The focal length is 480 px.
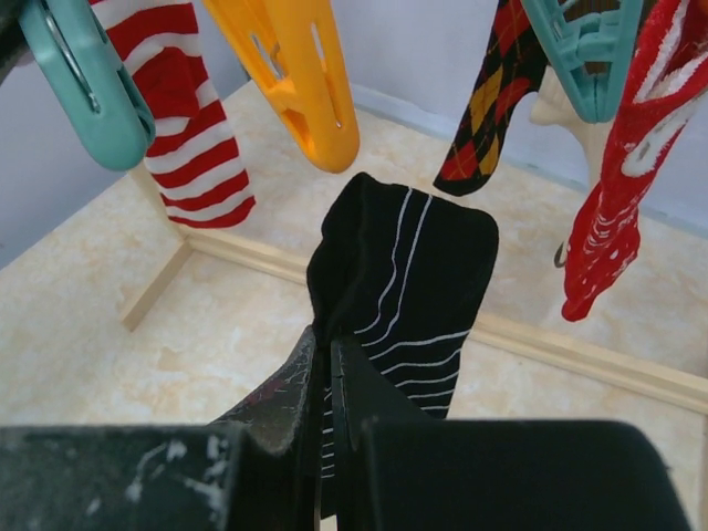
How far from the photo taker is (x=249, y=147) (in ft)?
2.412

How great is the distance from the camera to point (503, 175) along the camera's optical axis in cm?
62.3

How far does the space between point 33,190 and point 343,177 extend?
0.452 m

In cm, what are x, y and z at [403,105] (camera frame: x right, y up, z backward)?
(7.5, 24.4, -73.2)

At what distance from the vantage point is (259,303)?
55.9 cm

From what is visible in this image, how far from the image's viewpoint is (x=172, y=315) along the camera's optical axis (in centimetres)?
56.6

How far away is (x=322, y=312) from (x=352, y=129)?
2.13 inches

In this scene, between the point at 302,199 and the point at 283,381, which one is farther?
the point at 302,199

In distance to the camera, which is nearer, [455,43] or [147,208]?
[455,43]

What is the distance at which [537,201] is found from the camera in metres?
0.588

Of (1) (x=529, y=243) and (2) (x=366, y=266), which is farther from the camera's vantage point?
(1) (x=529, y=243)

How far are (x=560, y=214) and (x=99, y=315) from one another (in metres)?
0.574

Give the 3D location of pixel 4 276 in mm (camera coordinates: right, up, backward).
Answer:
(-482, -14, -645)

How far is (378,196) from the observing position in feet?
0.511

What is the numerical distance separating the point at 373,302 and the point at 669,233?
51.8cm

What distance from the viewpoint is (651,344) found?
46.3cm

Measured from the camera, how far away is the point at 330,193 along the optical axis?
650mm

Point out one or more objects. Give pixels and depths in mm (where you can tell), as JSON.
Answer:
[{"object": "teal clip", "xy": [91, 83], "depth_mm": 110}, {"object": "dark argyle sock", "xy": [489, 112]}, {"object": "orange clip", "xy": [302, 66], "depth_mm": 116}, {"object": "red-and-white striped sock", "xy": [191, 133], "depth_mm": 327}, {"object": "red patterned sock", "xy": [612, 209], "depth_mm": 226}]
